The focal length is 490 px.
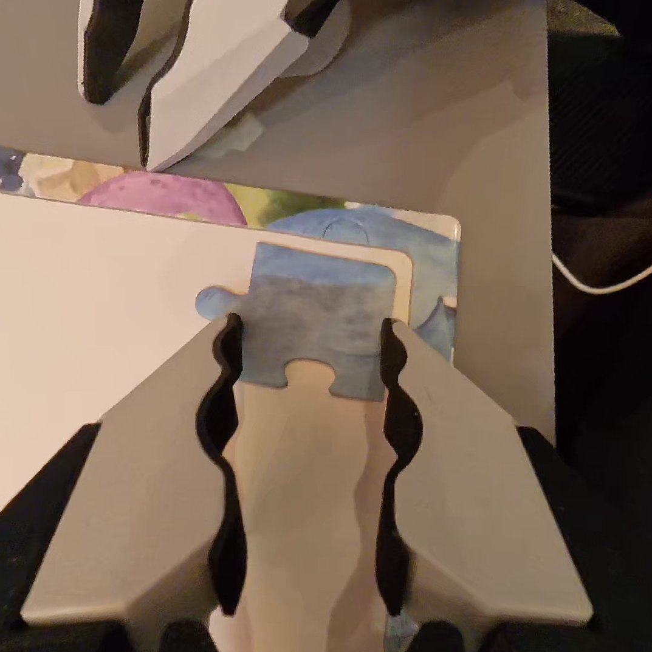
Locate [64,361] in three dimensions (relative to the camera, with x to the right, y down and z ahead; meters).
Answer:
(-0.078, 0.012, 0.144)

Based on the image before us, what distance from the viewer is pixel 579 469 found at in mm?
155

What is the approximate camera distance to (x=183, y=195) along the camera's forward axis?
16.2cm

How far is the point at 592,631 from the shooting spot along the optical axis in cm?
5.8

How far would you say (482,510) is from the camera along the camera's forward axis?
74 millimetres

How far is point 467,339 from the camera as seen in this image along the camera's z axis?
0.533 feet

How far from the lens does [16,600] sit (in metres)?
0.060

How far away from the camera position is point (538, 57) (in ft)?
0.638

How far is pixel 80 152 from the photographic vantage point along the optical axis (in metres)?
0.162

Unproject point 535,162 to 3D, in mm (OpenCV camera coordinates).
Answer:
(74, -56, 182)

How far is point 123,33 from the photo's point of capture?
0.507 ft

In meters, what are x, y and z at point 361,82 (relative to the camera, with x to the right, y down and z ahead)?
(0.012, -0.084, 0.182)
